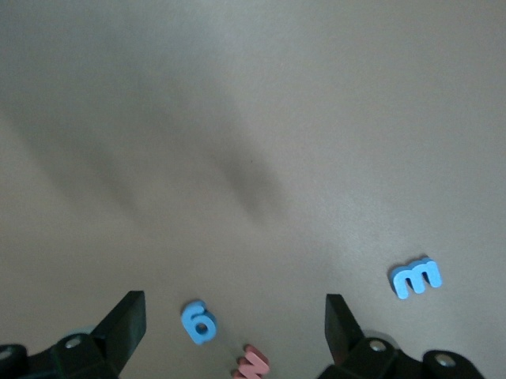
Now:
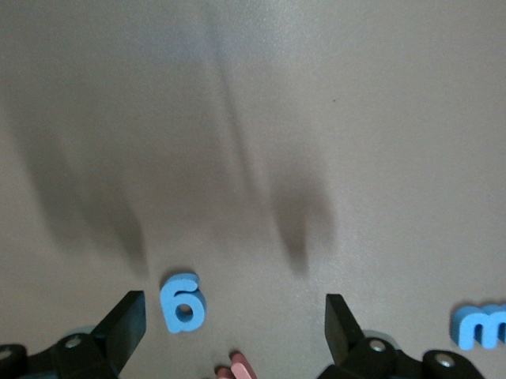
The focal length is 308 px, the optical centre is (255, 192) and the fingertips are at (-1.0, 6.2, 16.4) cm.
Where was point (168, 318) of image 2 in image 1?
[192, 335]
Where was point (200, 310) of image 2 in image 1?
[212, 325]
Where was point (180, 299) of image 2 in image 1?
[196, 320]
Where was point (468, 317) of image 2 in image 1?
[397, 275]
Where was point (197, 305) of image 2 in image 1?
[209, 322]
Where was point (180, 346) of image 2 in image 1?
[207, 351]
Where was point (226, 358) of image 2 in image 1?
[242, 351]
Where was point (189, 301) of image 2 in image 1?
[202, 320]
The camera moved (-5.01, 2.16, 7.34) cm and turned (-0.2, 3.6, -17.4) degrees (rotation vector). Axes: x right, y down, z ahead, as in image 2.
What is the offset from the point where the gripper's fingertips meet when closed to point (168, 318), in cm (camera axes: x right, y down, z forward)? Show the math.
In image 1: (192, 335)
Lens distortion: small
Corrected for the turn = (192, 335) rotated by (0.2, -3.6, 17.4) degrees = (131, 308)
Disparity in x = 131 - 168 = -37 px
Pixels from centre = 131 - 255 = -124 px
Depth = (focal length × move right - pixels from centre × move ahead) / disparity = (308 × (-5.01) - (-124) × 7.34) / (-37) = (-1543.08 - (-910.16)) / (-37) = -632.92 / (-37) = 17.1 cm
Right of the camera = (x - centre x) × depth / focal length = (168 - 255) × 17.1 / 308 = -4.8 cm
Down from the camera = (y - centre y) × depth / focal length = (318 - 192) × 17.1 / 308 = 7.0 cm
From the fingertips = (right, down, depth) - fingertips = (-4.8, 7.0, 17.1) - (-1.0, 6.2, 16.4) = (-3.8, 0.8, 0.7) cm
Between the fingers? maybe
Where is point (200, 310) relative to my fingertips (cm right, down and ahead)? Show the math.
In image 1: (212, 325)
Lens distortion: small
Corrected for the turn = (212, 325) rotated by (0.2, -3.6, 17.4) degrees = (154, 304)
Disparity in x = 154 - 200 = -46 px
Pixels from centre = 154 - 255 = -101 px
Depth = (focal length × move right - pixels from centre × move ahead) / disparity = (308 × (-5.01) - (-101) × 7.34) / (-46) = (-1543.08 - (-741.34)) / (-46) = -801.74 / (-46) = 17.4 cm
Right of the camera = (x - centre x) × depth / focal length = (200 - 255) × 17.4 / 308 = -3.1 cm
Down from the camera = (y - centre y) × depth / focal length = (310 - 192) × 17.4 / 308 = 6.7 cm
From the fingertips = (right, down, depth) - fingertips = (-3.1, 6.7, 17.4) - (-1.0, 6.2, 16.4) = (-2.1, 0.5, 1.0) cm
Between the fingers? maybe
